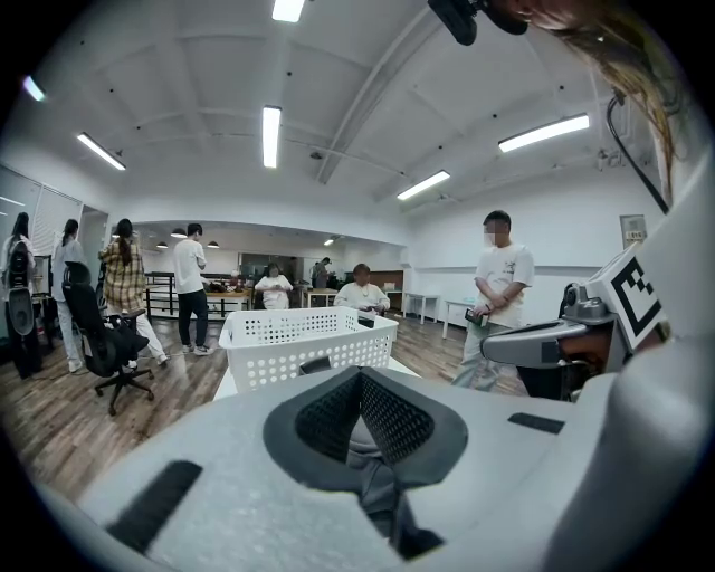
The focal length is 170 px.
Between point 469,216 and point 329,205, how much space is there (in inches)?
131.68

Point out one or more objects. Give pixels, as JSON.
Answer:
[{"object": "garment", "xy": [373, 468]}]

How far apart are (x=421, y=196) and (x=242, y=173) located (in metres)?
4.376

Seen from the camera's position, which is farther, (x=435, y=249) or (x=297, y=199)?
(x=435, y=249)

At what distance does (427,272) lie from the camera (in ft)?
14.884

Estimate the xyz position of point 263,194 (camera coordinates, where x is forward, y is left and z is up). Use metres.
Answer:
(3.201, 2.099, 2.002)

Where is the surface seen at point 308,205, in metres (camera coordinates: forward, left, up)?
(3.679, 1.148, 1.887)

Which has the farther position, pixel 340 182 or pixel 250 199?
pixel 340 182

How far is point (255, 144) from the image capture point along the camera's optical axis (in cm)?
244.5

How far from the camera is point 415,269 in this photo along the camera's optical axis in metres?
4.906

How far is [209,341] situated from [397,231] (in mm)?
5057

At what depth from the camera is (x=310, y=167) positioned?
3.309m

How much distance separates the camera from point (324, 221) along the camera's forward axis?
3.879m

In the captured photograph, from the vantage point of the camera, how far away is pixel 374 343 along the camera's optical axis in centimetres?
33.0

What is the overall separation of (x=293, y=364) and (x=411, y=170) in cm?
406.6

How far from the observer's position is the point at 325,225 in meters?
3.900

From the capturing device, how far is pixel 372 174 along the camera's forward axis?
3.436 m

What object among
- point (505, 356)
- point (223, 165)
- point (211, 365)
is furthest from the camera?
point (223, 165)
